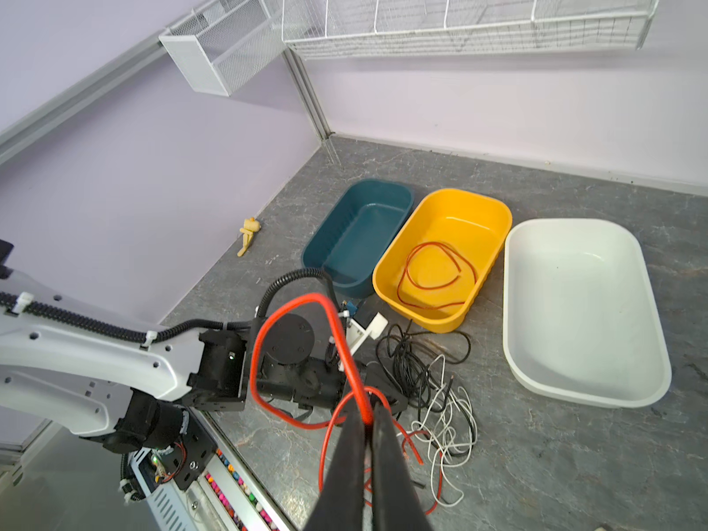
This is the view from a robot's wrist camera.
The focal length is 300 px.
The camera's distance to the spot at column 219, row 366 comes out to 35 cm.
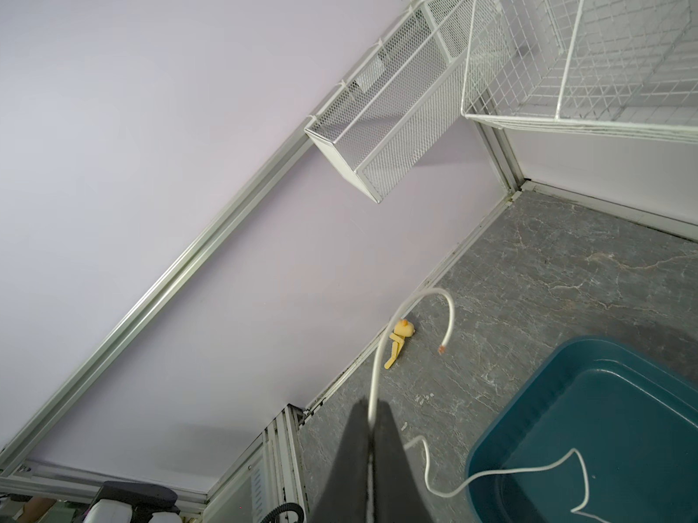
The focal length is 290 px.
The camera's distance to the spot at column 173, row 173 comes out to 45 cm.
